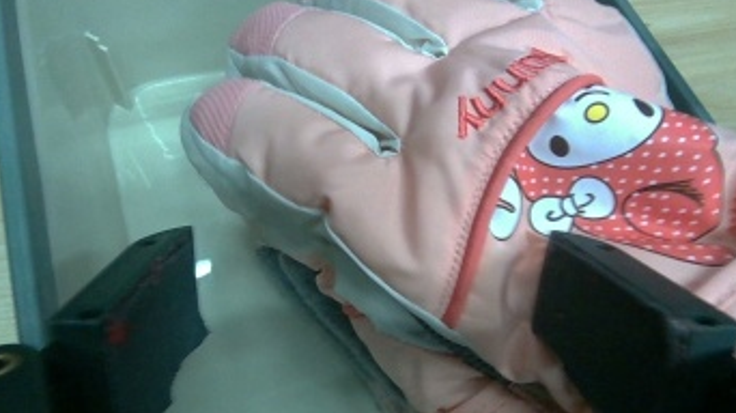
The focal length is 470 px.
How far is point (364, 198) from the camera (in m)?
0.097
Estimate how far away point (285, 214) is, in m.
0.096
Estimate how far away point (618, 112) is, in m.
0.091
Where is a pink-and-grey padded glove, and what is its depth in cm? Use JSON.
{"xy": [437, 121], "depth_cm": 9.6}
